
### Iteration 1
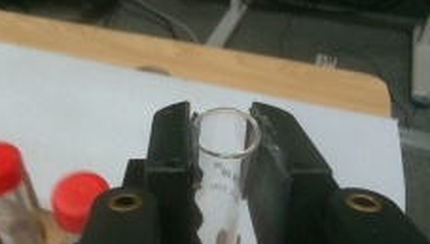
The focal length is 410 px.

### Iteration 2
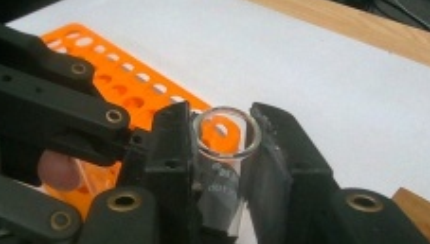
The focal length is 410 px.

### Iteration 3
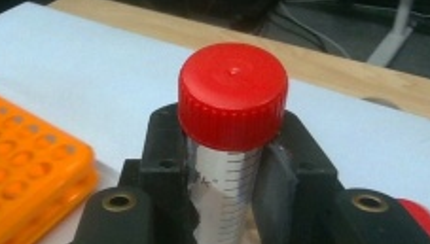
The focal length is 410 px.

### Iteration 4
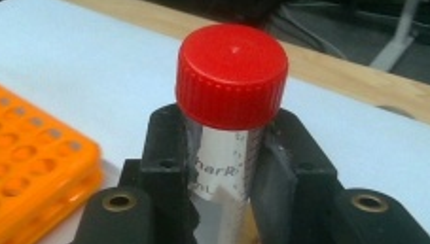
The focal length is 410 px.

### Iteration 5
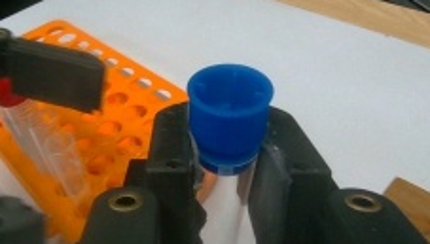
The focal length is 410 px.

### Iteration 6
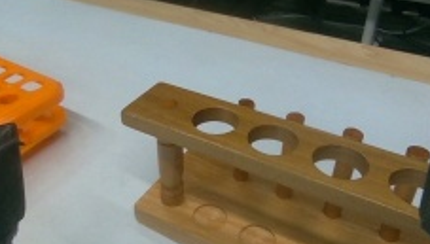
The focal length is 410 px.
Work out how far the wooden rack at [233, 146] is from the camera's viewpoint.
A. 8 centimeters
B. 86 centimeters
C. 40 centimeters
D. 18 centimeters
D.
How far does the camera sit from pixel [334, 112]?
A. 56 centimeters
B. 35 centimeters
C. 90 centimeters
B.
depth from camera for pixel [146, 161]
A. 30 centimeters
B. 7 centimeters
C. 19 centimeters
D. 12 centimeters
A.
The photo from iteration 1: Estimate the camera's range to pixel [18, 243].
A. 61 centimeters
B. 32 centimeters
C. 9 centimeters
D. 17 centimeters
D.
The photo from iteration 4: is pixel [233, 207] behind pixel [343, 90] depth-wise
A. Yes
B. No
B.
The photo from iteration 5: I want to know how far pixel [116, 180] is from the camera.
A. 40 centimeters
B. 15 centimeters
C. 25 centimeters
C.
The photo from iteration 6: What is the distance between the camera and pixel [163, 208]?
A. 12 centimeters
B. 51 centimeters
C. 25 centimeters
C.
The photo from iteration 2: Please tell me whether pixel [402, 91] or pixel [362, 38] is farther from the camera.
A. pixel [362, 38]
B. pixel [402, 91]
A.
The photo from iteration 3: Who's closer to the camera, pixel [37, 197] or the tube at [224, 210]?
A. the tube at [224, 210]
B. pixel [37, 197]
A.
